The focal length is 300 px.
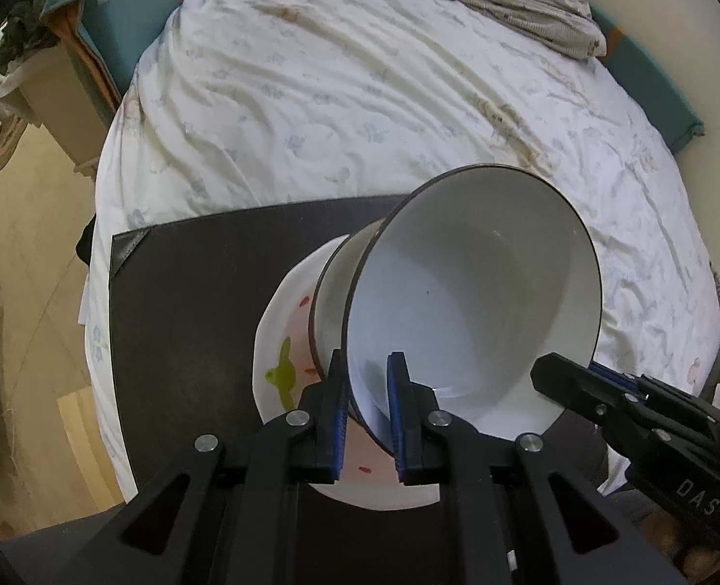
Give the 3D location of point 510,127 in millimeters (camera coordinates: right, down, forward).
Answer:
(205, -226, 330)

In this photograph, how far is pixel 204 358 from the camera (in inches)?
8.19

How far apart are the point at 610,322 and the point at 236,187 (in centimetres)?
44.3

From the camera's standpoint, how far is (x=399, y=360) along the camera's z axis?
99 millimetres

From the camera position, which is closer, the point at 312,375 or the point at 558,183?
the point at 312,375

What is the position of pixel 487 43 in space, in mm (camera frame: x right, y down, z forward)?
(248, -490, 399)

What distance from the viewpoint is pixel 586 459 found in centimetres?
23.3

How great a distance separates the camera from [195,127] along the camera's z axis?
0.838 feet

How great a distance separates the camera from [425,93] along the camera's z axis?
1.075 feet

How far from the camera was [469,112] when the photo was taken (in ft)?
1.10

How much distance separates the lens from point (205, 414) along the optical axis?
0.645 ft

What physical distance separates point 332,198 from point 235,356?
16.0 centimetres

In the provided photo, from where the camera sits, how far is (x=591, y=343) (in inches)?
3.91

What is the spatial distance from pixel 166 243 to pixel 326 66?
0.976 feet

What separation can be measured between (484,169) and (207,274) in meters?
0.22

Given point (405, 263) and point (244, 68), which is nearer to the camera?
point (405, 263)

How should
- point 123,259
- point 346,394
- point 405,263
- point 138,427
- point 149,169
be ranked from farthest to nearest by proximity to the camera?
point 149,169 → point 123,259 → point 138,427 → point 405,263 → point 346,394

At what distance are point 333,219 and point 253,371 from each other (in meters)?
0.15

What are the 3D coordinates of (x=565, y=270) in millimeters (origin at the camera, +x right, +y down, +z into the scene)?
(87, -9, 107)

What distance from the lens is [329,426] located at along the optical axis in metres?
0.07

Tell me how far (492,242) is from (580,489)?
3.82 inches

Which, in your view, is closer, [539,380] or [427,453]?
[427,453]

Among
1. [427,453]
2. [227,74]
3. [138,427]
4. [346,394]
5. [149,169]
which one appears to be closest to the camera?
[427,453]
